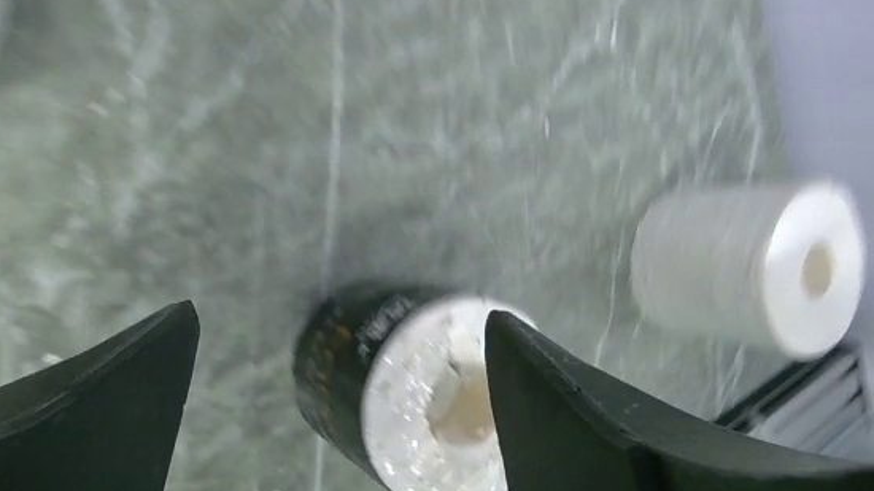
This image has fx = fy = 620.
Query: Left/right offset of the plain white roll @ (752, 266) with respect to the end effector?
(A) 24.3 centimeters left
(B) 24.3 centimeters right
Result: (B) 24.3 centimeters right
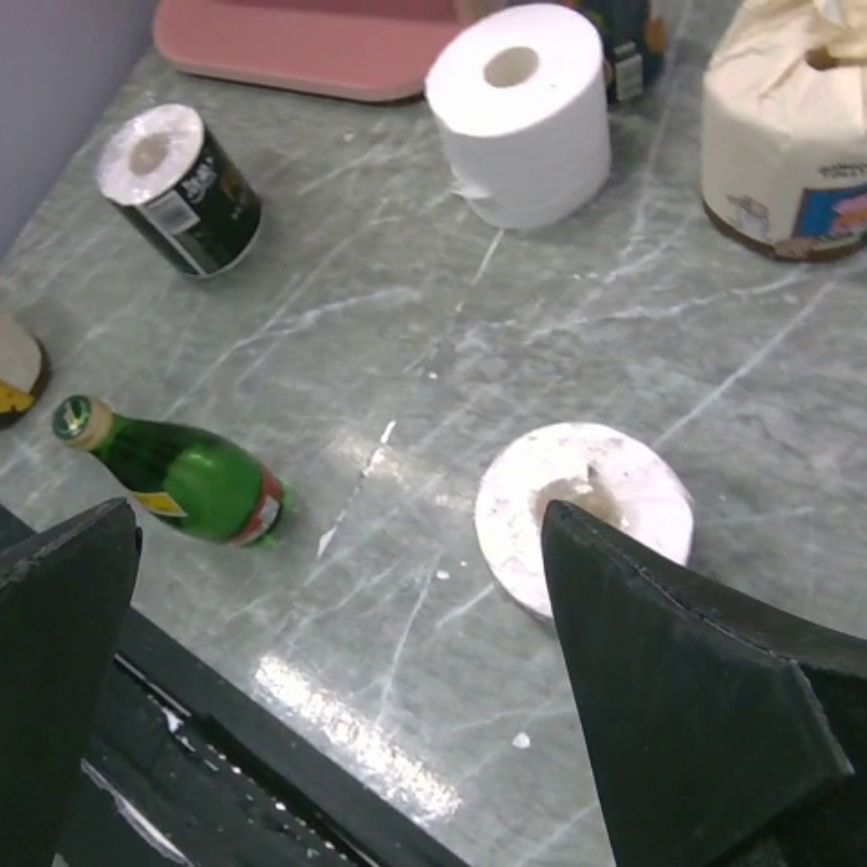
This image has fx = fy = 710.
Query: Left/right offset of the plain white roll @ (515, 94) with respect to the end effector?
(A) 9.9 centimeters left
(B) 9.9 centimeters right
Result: (B) 9.9 centimeters right
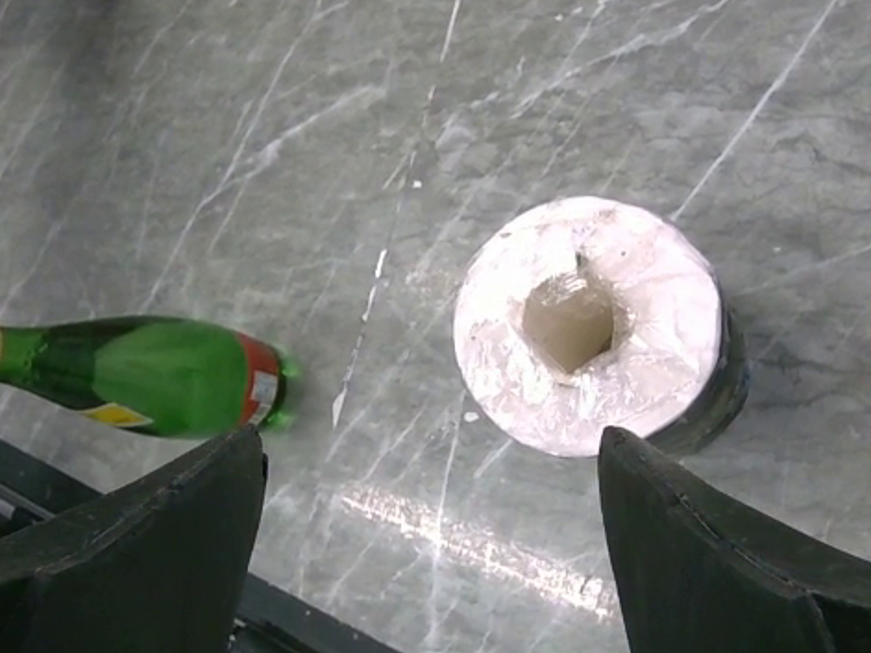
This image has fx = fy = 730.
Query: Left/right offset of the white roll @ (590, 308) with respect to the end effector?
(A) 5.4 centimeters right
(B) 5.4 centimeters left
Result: (A) 5.4 centimeters right
